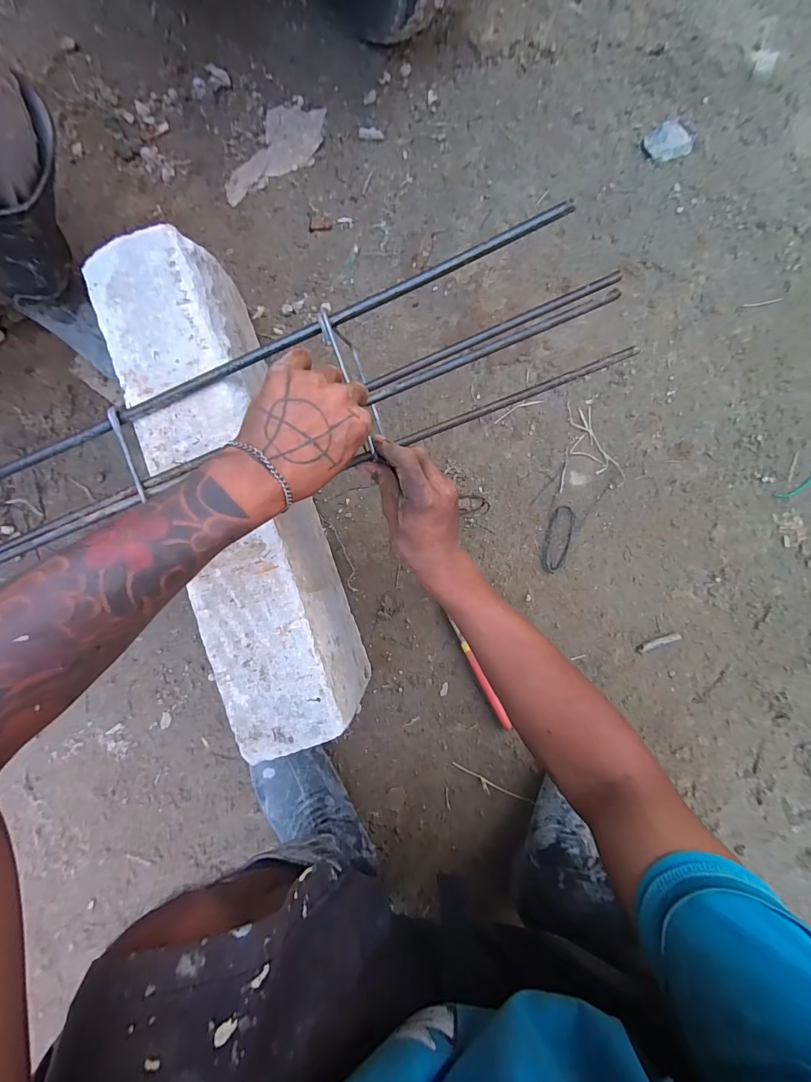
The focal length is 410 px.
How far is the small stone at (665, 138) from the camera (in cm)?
53.3
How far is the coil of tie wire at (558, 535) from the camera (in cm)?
53.8
